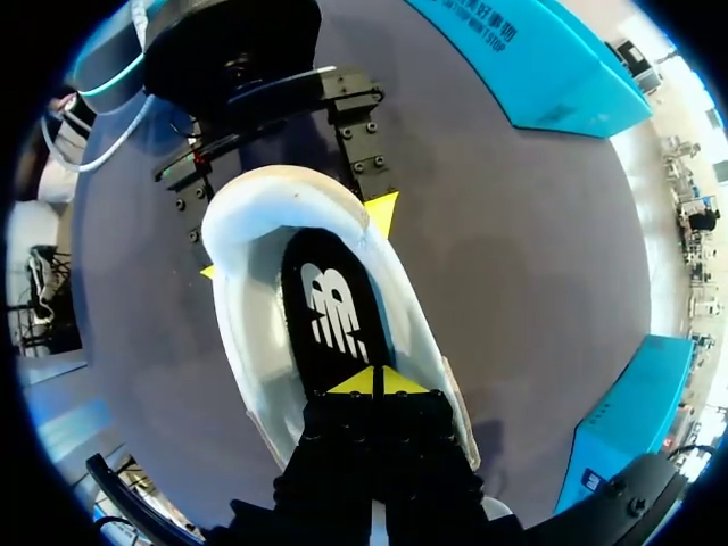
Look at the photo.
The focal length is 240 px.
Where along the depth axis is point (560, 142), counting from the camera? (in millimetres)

Its depth is about 208 millimetres.

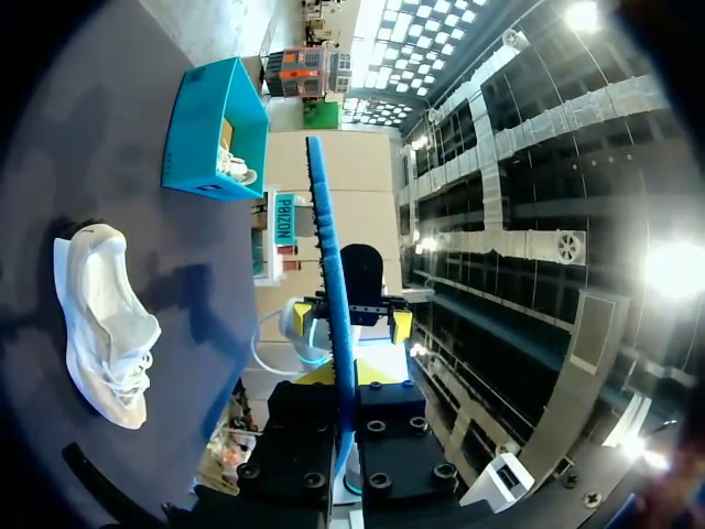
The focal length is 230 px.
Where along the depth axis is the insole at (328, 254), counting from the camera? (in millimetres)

Its depth is about 87 millimetres.

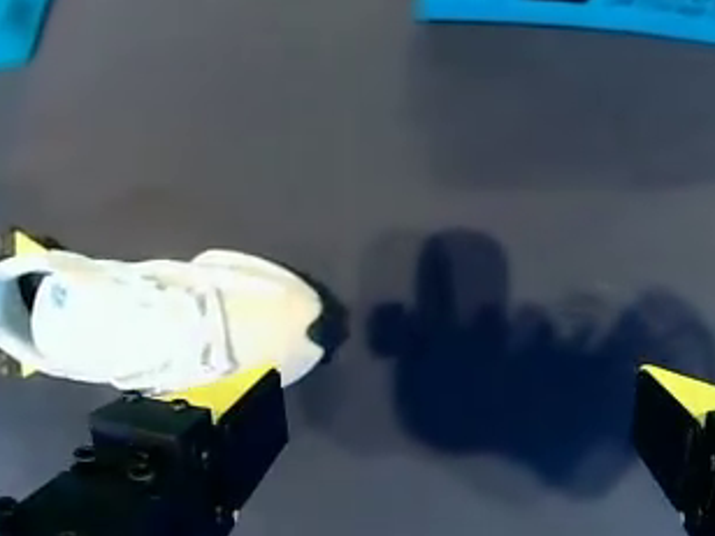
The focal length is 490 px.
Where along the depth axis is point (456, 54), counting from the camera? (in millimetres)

Its depth is about 364 millimetres.

